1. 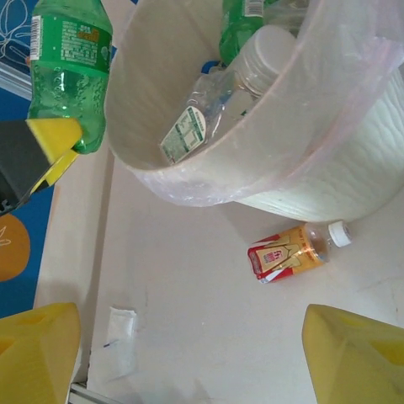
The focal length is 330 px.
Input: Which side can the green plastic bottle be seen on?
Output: left
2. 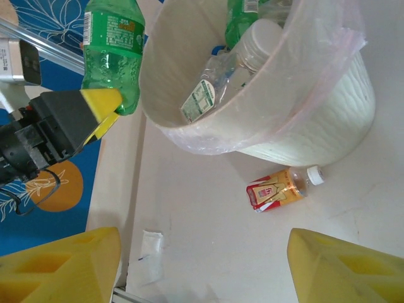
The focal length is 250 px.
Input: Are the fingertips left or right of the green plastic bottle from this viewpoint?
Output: right
